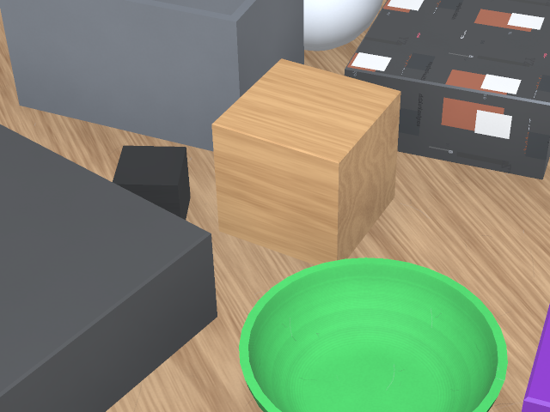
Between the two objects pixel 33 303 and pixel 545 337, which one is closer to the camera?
pixel 545 337

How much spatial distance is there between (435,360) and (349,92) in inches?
4.30

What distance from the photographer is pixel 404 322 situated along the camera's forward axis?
380mm

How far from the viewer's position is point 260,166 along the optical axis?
402 millimetres

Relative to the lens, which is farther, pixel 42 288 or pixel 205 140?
pixel 205 140

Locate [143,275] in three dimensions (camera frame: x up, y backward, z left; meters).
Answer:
(-0.023, -0.354, 0.042)

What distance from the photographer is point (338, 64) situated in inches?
20.93

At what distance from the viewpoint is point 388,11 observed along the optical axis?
49.4cm

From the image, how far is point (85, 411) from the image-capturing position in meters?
0.353

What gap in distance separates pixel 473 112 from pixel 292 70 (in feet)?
0.256

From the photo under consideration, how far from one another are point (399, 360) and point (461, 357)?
0.070 feet

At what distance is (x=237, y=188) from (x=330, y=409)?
0.099 metres

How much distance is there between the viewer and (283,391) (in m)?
0.358

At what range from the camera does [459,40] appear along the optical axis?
47.3 cm

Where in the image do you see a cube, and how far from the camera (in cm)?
(306, 161), 38.9 cm

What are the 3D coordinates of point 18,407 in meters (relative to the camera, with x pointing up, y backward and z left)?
(-0.060, -0.325, 0.076)

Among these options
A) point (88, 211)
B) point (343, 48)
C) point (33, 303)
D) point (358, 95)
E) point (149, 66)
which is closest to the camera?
point (33, 303)

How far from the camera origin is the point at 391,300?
38.2 cm
